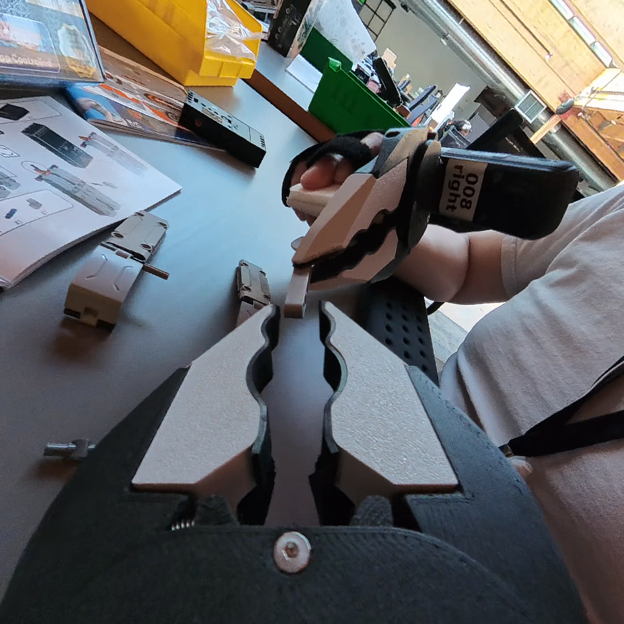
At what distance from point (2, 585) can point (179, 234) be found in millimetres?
226

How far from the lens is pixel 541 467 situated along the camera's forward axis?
23.0 centimetres

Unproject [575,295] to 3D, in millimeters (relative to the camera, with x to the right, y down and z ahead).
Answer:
(235, -13, 292)

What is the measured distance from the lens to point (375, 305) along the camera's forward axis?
338 mm

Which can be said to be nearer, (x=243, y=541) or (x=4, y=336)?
(x=243, y=541)

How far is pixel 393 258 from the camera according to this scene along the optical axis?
23.2cm

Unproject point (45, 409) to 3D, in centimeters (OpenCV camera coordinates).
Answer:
(-11.8, 4.3, 13.1)

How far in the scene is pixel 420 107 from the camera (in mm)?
3621

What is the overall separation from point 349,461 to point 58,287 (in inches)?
7.39

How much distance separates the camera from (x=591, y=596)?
0.182m

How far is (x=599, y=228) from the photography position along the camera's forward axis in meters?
0.316

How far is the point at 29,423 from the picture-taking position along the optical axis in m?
0.124

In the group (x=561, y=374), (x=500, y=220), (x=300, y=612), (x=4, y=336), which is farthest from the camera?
(x=561, y=374)

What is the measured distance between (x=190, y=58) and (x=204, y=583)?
1.900ft

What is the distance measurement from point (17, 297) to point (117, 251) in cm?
5.3

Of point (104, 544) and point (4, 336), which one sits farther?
point (4, 336)

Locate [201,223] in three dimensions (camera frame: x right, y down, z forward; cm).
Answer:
(-10.1, -7.8, 28.5)

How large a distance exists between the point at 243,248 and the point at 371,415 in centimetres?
25.0

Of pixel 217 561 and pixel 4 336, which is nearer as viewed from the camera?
pixel 217 561

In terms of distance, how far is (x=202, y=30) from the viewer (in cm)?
42.7

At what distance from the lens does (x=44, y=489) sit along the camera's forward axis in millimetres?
114

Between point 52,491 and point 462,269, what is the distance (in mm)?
453

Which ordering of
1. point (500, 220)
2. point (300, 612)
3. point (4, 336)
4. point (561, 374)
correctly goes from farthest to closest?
1. point (561, 374)
2. point (500, 220)
3. point (4, 336)
4. point (300, 612)
